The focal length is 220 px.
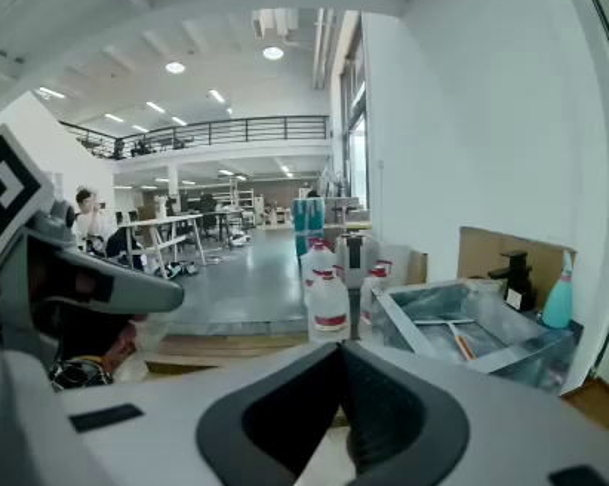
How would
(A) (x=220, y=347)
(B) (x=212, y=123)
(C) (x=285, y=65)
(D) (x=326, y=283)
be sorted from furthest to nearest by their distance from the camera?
(B) (x=212, y=123) > (C) (x=285, y=65) > (A) (x=220, y=347) > (D) (x=326, y=283)

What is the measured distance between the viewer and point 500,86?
572 mm

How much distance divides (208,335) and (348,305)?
113.1 cm

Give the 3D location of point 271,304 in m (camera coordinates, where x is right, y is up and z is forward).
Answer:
(-0.301, -0.553, 2.007)

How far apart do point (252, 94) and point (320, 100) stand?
2.058 metres

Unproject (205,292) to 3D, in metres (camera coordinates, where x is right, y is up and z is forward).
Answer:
(-1.098, -0.541, 2.406)

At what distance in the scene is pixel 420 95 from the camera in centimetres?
123.8

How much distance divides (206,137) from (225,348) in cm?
716.7

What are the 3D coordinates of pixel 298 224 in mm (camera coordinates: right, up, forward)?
(-83, 248, 2999)

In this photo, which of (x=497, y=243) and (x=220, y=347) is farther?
(x=220, y=347)

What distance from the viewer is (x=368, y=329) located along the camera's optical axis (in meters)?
1.357

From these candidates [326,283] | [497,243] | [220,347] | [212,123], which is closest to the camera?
[497,243]

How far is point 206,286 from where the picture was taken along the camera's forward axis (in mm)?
2575

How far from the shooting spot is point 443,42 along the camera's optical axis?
846 millimetres

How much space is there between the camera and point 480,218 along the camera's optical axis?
81.7 centimetres

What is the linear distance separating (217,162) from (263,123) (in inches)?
75.03

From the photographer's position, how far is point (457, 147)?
0.936 m

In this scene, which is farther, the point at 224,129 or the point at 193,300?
the point at 224,129

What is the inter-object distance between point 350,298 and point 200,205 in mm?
4935

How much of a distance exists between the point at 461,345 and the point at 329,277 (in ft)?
2.944

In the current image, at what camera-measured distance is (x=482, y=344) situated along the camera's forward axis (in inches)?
21.83

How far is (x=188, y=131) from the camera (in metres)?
6.597

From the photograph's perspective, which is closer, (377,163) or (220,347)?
(220,347)
